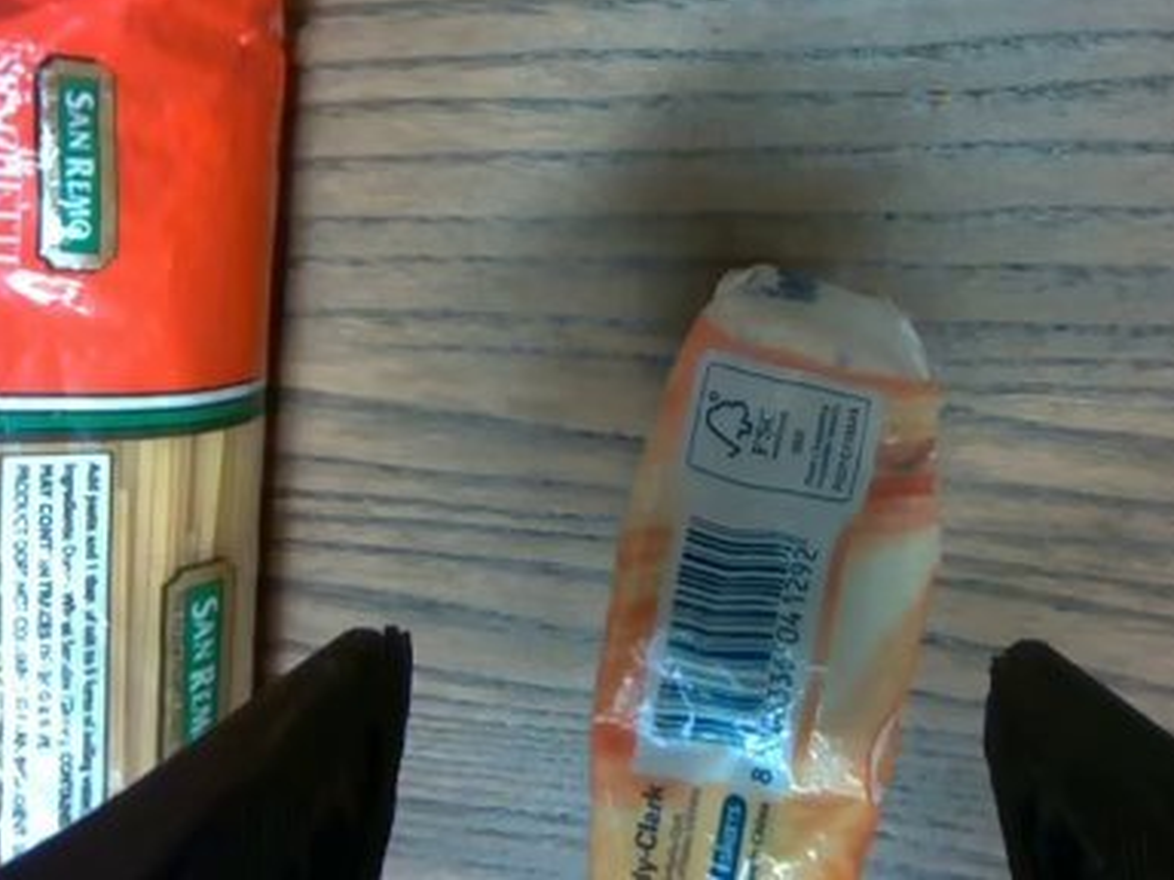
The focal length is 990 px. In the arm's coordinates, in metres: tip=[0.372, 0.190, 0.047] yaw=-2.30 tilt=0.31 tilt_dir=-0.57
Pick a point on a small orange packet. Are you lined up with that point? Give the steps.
Small orange packet: pixel (768, 582)
Where the gripper would land: (695, 682)
Gap right in the image ~ 0.007 m
Gap up in the image ~ 0.010 m
Image right, in the arm's axes = (cos(yaw), sin(yaw)) = (cos(-2.30), sin(-2.30)) = (-0.666, -0.746)
Image up, in the arm's axes = (-sin(yaw), cos(yaw)) = (0.746, -0.666)
Move = gap right * image right + gap up * image up = 0.007 * (-0.666, -0.746) + 0.010 * (0.746, -0.666) = (0.003, -0.012) m
New position = tip + move = (0.372, 0.190) + (0.003, -0.012) = (0.375, 0.178) m
Distance to move = sqrt(0.003**2 + (-0.012)**2) = 0.012 m
Lined up (within 0.02 m)? 0.012 < 0.02, so yes
